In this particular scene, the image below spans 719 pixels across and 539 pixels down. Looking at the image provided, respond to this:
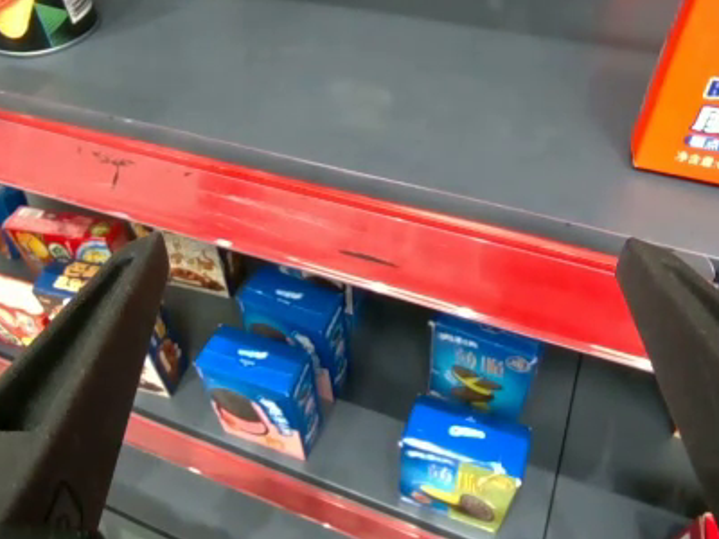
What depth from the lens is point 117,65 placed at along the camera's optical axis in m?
0.324

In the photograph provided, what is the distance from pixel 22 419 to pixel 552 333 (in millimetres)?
207

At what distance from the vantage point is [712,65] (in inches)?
8.13

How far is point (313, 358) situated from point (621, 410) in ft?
1.075

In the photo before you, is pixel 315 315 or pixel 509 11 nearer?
pixel 509 11

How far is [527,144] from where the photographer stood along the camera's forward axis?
261 millimetres

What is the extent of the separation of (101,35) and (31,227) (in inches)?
17.60

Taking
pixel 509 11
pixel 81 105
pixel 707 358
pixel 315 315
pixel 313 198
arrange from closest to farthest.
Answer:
pixel 707 358, pixel 313 198, pixel 81 105, pixel 509 11, pixel 315 315

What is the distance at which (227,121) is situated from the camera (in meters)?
0.283

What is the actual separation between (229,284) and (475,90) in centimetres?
50.8

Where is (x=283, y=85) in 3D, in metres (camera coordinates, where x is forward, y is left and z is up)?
(0.303, 0.039, 0.095)

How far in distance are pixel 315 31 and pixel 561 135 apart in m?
0.157

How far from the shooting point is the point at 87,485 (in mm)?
84

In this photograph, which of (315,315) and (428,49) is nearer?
(428,49)

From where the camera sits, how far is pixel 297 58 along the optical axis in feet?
1.048

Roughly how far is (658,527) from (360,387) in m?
0.316

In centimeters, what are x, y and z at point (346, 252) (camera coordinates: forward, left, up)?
(26.6, 0.6, 0.8)

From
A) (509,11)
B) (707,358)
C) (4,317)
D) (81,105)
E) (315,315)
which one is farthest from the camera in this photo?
(4,317)

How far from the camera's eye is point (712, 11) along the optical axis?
0.641 feet

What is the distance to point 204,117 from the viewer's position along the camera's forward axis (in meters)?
0.286

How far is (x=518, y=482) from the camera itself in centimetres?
46.9

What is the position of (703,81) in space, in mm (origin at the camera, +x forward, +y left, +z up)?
(211, -124, 68)
